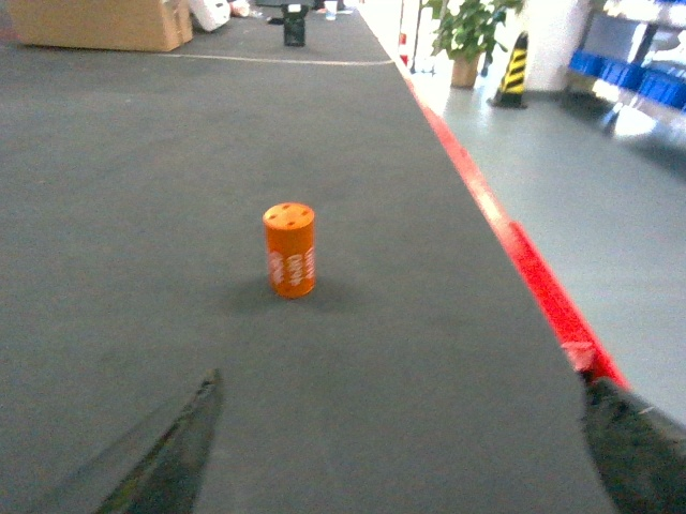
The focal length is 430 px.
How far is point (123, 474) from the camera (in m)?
0.067
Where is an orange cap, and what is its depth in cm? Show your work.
Pixel: (289, 222)
Opposite edges: (288, 202), (288, 297)
Size in pixels = 297 - 202 = 95 px
Physical size ≈ 8.8 cm
Distance = focal length × physical size / size in pixels = 430 × 8.8 / 95 = 39.8 cm
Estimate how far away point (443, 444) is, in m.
0.294
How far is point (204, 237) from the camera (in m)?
0.493
